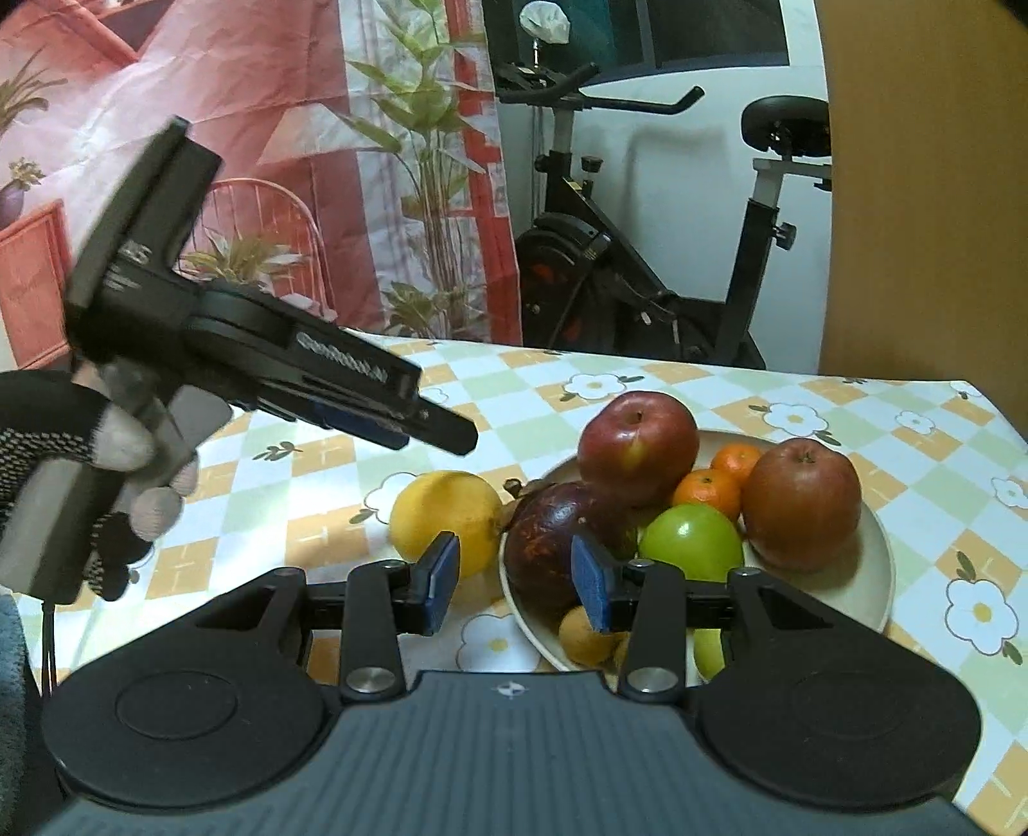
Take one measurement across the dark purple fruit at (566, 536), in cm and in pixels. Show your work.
Real size ≈ 5.5 cm
Endpoints: (510, 584), (610, 500)
Size in pixels = √((610 − 510)² + (584 − 500)²) = 131 px
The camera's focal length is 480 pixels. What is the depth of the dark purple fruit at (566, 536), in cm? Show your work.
Distance from the camera = focal length × real size ÷ size in pixels = 480 × 5.5 ÷ 131 = 20.2 cm
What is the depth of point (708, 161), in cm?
103.5
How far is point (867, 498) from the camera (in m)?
0.238
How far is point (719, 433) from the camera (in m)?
0.281
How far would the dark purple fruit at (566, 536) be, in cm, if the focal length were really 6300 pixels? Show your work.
Distance from the camera = focal length × real size ÷ size in pixels = 6300 × 5.5 ÷ 131 = 264.5 cm
